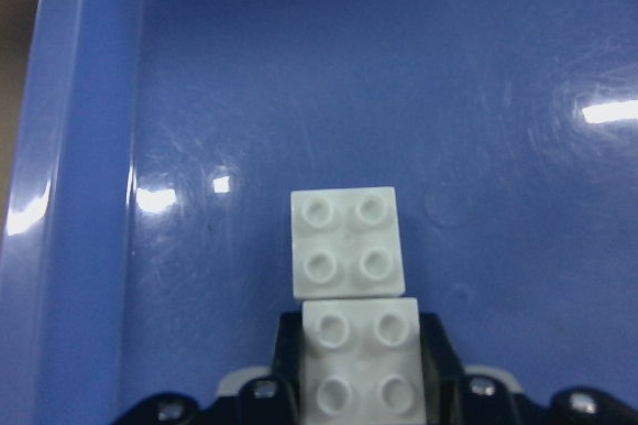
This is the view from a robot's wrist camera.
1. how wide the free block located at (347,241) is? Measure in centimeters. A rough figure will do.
3
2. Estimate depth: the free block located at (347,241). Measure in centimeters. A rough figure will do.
15
